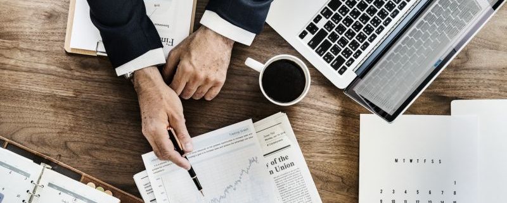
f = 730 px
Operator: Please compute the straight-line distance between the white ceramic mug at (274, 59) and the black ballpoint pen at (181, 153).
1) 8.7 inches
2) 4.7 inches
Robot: 1
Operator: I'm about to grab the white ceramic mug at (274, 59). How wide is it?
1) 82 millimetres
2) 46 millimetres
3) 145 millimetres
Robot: 1
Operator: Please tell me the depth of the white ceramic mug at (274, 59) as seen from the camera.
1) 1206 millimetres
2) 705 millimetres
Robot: 1
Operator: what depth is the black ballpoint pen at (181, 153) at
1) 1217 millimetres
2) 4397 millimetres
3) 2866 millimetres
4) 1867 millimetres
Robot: 1
